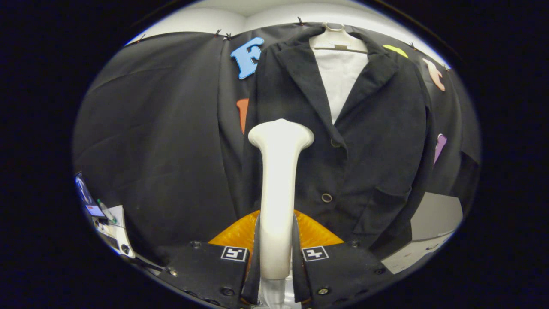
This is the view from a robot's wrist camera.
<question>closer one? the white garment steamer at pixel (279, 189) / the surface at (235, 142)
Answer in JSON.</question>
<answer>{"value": "white garment steamer at pixel (279, 189)"}</answer>
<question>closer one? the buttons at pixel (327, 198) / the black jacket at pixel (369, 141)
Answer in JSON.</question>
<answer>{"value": "black jacket"}</answer>
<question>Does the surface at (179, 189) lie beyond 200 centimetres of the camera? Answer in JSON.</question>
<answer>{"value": false}</answer>
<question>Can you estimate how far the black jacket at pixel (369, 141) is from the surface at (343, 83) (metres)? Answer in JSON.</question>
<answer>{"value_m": 0.135}</answer>
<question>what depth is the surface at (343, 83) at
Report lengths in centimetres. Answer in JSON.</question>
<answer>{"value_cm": 20.7}</answer>
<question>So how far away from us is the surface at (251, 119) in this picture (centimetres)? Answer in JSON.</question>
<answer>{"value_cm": 34.5}</answer>
